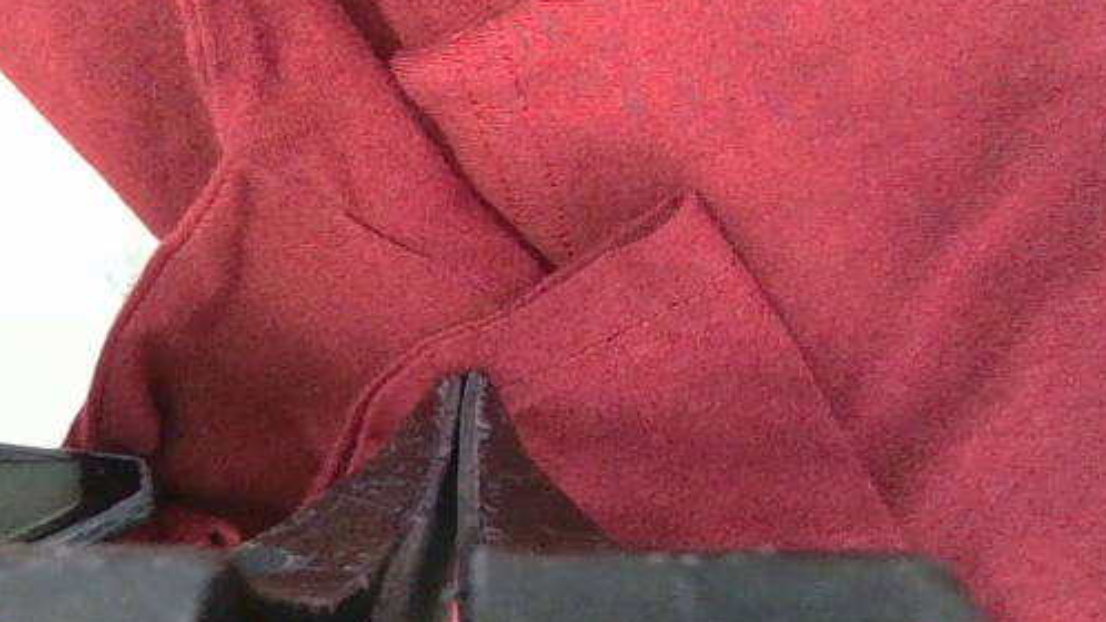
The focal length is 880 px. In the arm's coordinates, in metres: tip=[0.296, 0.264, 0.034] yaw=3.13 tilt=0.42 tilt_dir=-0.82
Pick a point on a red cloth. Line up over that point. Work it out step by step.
Red cloth: at (727, 105)
Spot straight below the gripper: (492, 346)
Gap right in the image ≈ 0.035 m
Gap up in the image ≈ 0.052 m
Image right, in the arm's axes = (cos(yaw), sin(yaw)) = (cos(3.13), sin(3.13)) = (-1.000, 0.012)
Image up, in the arm's axes = (-sin(yaw), cos(yaw)) = (-0.012, -1.000)
Move = gap right × image right + gap up × image up = 0.035 × (-1.000, 0.012) + 0.052 × (-0.012, -1.000) = (-0.036, -0.052) m
New position = tip + move = (0.296, 0.264) + (-0.036, -0.052) = (0.260, 0.212) m
Distance to move = √((-0.036)² + (-0.052)²) = 0.063 m
Lined up before moving (within 0.02 m)? 0.063 ≥ 0.02, so no
